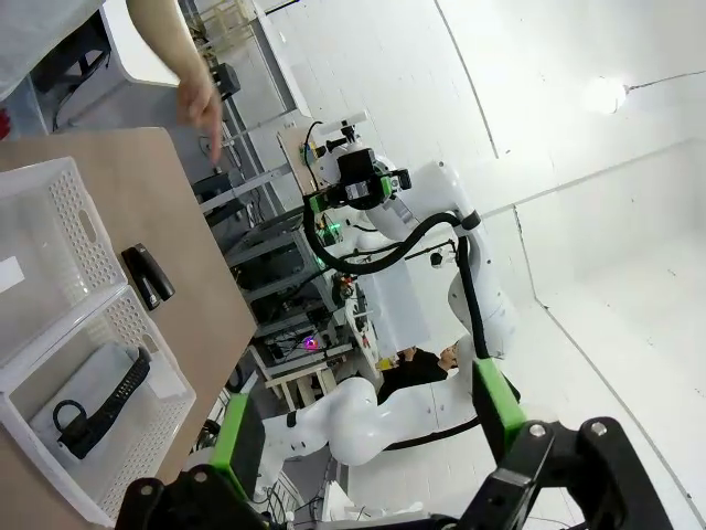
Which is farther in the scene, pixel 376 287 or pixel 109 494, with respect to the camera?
pixel 376 287

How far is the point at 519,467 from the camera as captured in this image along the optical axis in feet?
0.269

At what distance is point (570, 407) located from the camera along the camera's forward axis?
2898mm

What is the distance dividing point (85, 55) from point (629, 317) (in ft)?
16.045

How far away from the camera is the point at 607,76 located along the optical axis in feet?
11.046

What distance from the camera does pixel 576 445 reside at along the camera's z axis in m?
0.092

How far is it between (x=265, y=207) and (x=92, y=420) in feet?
12.337

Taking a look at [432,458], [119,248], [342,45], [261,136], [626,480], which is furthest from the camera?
[261,136]

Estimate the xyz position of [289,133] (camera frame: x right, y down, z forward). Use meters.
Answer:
(-0.410, -0.868, 2.400)

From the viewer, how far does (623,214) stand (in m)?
4.009

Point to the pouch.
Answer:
(95,396)

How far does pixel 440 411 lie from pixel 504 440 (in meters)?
0.761

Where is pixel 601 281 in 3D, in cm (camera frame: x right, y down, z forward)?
(296.1, 11.6, 418.4)

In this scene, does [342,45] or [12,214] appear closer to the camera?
[12,214]

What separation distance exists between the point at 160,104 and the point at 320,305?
1935 mm

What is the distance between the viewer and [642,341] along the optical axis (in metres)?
3.053

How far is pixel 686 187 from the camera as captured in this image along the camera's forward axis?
12.324 feet

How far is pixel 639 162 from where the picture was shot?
12.223 feet
